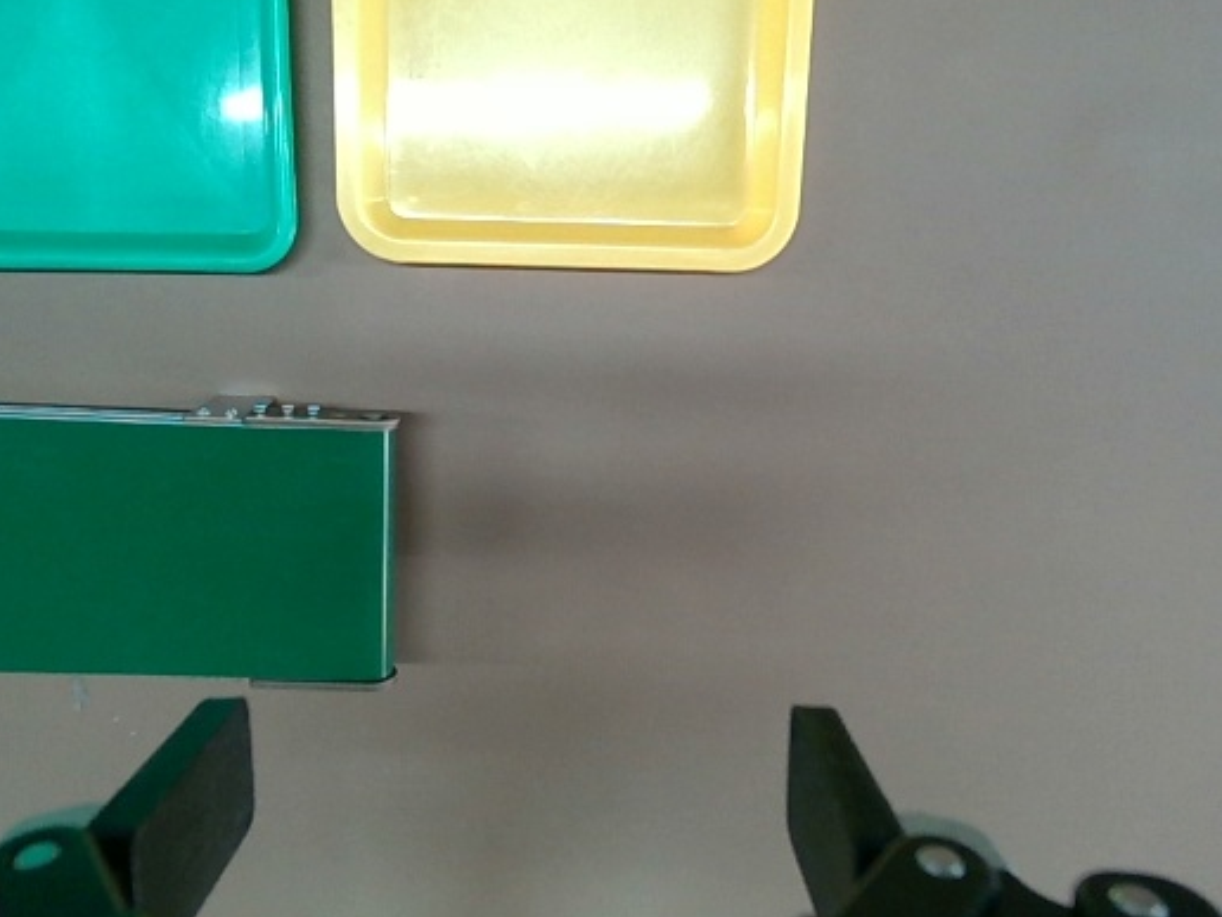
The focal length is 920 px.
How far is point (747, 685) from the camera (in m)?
0.61
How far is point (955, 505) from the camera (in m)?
0.59
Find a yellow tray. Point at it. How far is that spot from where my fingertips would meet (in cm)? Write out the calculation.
Where the fingertips would meet: pixel (528, 728), depth ≈ 16.4 cm
Yellow tray: pixel (574, 1), depth ≈ 52.6 cm
Ahead = object depth − fingertip depth = 52.6 − 16.4 = 36.2 cm
Right of the fingertips ≈ 0.2 cm
Down from the fingertips ≈ -28.6 cm
Distance = √(ahead² + right² + down²) = √(36.2² + 0.2² + (-28.6)²) = 46.1 cm
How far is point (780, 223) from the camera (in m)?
0.53
